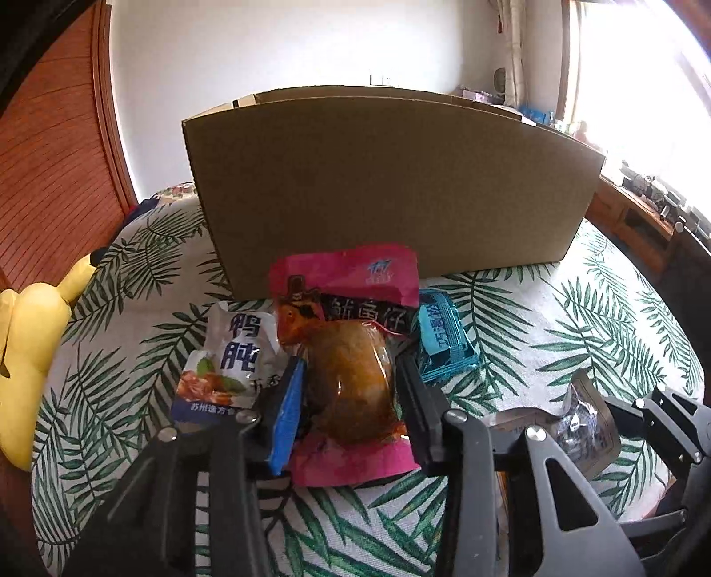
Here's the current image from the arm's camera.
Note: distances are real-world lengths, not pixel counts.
Straight-line distance, the spot at (285, 314) to the spot at (189, 232): 19.4 cm.
The image puts the spot at (536, 252) at a depth of 20.1 cm.
The spot at (250, 167) lies at roughly 11.1 cm from the camera.
Comparing the spot at (539, 174) and the spot at (377, 369), the smaller distance from the camera belongs to the spot at (377, 369).
The distance between the lens and the spot at (285, 314) is 13.1 cm.
From the lens, the spot at (153, 232) is about 25.0 cm away.
